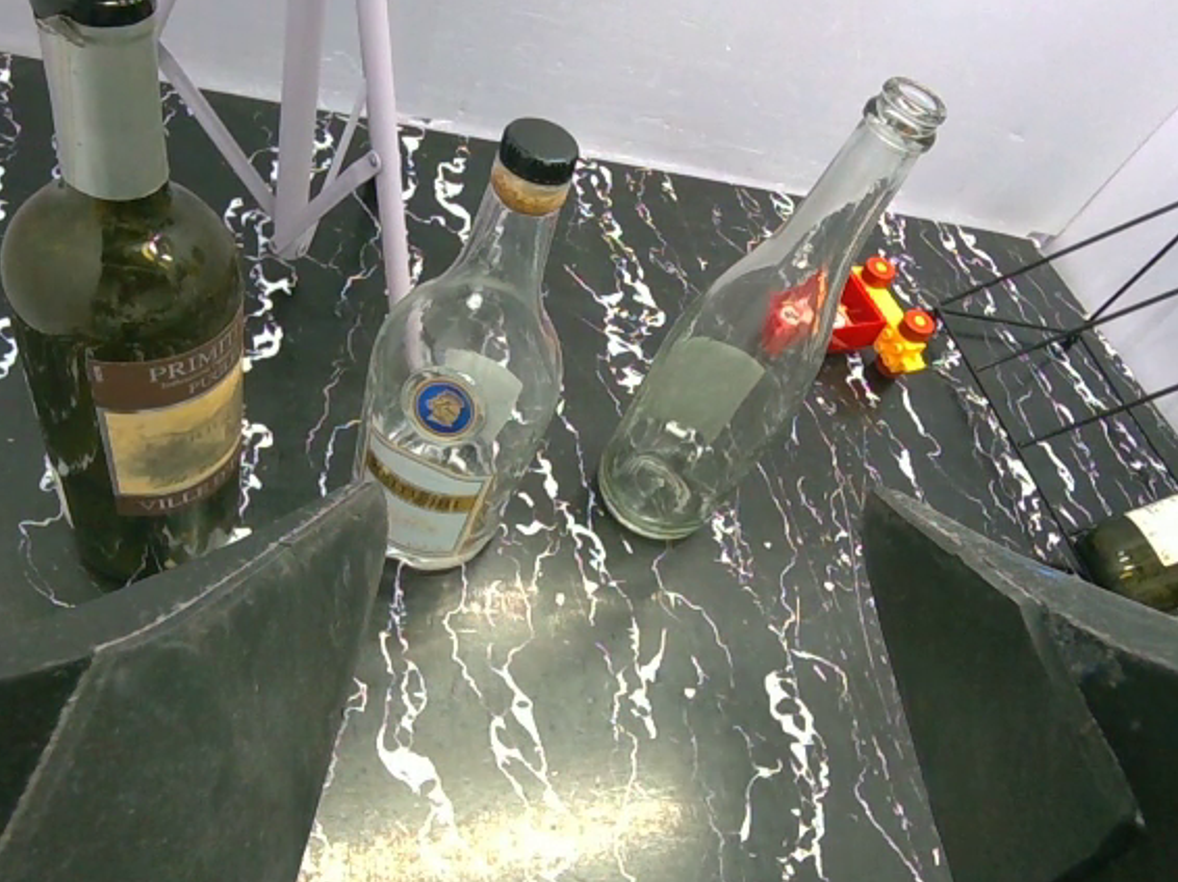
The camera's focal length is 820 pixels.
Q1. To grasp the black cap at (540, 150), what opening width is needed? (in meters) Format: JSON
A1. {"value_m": 0.027}

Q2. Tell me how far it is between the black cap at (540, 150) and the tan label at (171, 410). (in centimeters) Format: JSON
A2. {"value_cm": 16.7}

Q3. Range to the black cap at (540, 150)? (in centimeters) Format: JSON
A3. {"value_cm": 29.0}

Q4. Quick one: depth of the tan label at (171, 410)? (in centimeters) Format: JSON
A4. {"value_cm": 30.0}

